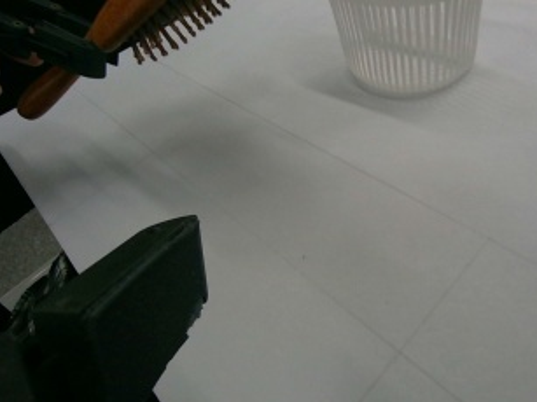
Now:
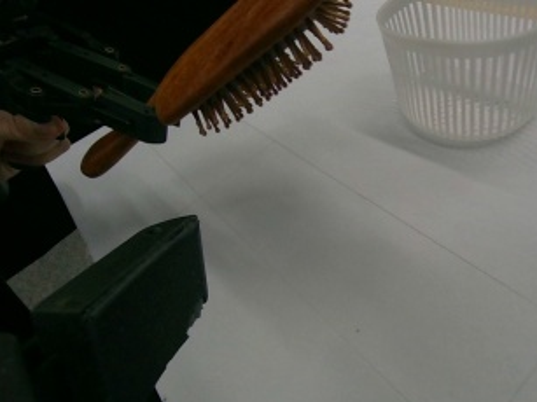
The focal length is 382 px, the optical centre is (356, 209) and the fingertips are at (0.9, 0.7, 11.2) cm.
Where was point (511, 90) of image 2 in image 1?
[446, 45]
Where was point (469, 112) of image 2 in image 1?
[409, 65]
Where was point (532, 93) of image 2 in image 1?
[466, 48]
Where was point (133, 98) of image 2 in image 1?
[70, 32]
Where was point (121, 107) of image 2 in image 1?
[58, 39]
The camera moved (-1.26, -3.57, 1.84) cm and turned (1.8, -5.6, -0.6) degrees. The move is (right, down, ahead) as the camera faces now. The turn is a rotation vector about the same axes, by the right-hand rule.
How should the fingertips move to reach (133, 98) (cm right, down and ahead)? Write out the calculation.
Match in image 1: (70, 32)
Lens distortion: small
With the camera's turn undone = (70, 32) rotated by (-1.8, 5.6, 0.6) degrees = (129, 54)
Disparity in y = 54 - 98 = -44 px
Pixels from centre = 54 - 209 = -155 px
Depth = (focal length * move down - pixels from centre * move ahead) / disparity = (382 * (-3.57) - (-155) * 1.84) / (-44) = (-1363.74 - (-285.2)) / (-44) = -1078.54 / (-44) = 24.5 cm
Right of the camera = (x - centre x) * depth / focal length = (133 - 356) * 24.5 / 382 = -14.3 cm
Down from the camera = (y - centre y) * depth / focal length = (98 - 209) * 24.5 / 382 = -7.1 cm
Offset = (right, down, depth) - fingertips = (-14.3, -7.1, 24.5) - (0.9, 0.7, 11.2) = (-15.2, -7.8, 13.3) cm
Between the fingers? no
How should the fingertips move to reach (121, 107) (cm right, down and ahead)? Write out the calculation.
Match in image 1: (58, 39)
Lens distortion: small
With the camera's turn undone = (58, 39) rotated by (-1.8, 5.6, 0.6) degrees = (119, 61)
Disparity in y = 61 - 107 = -46 px
Pixels from centre = 61 - 209 = -148 px
Depth = (focal length * move down - pixels from centre * move ahead) / disparity = (382 * (-3.57) - (-148) * 1.84) / (-46) = (-1363.74 - (-272.32)) / (-46) = -1091.42 / (-46) = 23.7 cm
Right of the camera = (x - centre x) * depth / focal length = (121 - 356) * 23.7 / 382 = -14.6 cm
Down from the camera = (y - centre y) * depth / focal length = (107 - 209) * 23.7 / 382 = -6.3 cm
Offset = (right, down, depth) - fingertips = (-14.6, -6.3, 23.7) - (0.9, 0.7, 11.2) = (-15.5, -7.0, 12.5) cm
Between the fingers? no
